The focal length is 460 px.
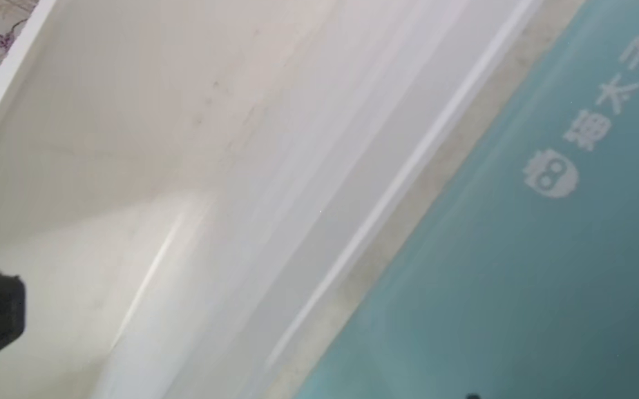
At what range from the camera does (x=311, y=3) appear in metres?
0.197

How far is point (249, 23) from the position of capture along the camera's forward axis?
19.4 centimetres

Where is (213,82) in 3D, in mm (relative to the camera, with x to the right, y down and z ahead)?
(-47, -48, 199)

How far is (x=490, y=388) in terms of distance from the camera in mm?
113

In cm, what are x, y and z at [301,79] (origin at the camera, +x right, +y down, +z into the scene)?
(-0.8, -4.9, 19.9)

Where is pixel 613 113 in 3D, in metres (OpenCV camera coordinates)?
(0.067, -0.019, 0.109)

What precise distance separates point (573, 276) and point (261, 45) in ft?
0.491

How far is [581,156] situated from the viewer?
0.111 metres

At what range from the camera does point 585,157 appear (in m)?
0.111

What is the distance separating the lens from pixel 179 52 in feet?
0.589

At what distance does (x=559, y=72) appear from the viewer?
11.8 centimetres

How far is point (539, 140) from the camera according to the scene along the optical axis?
117 mm

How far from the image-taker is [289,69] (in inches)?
8.09
